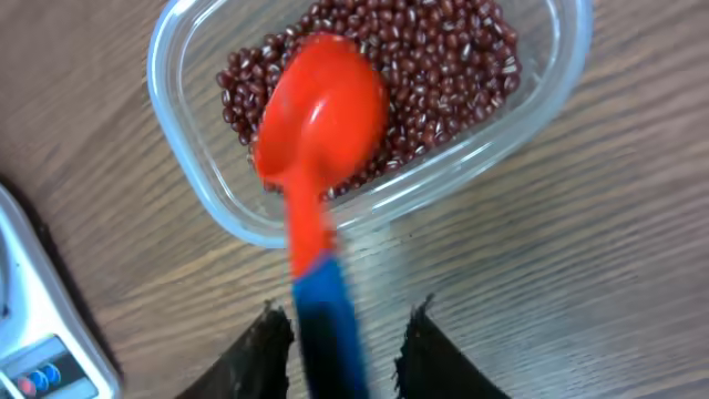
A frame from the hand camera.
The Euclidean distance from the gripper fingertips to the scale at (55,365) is 11.0 inches.
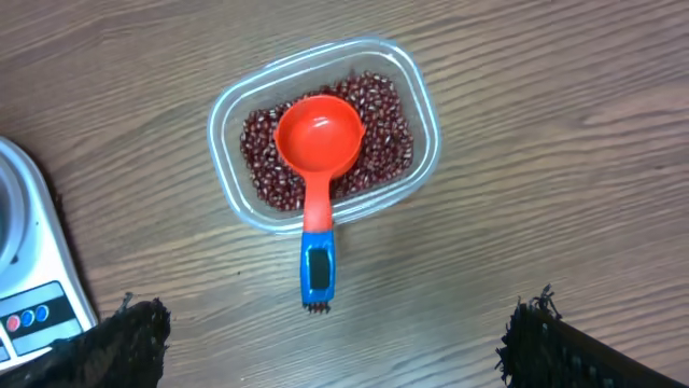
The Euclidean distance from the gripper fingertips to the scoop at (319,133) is 7.9 inches.
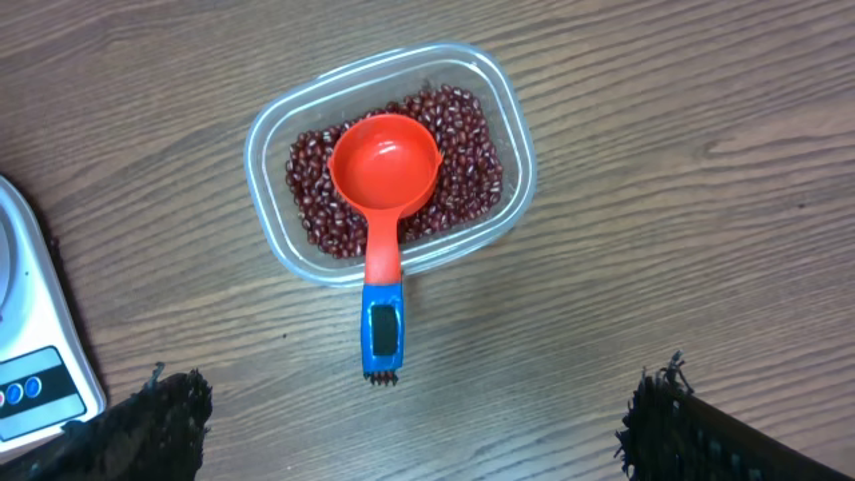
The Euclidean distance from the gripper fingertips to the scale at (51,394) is 13.8 inches.
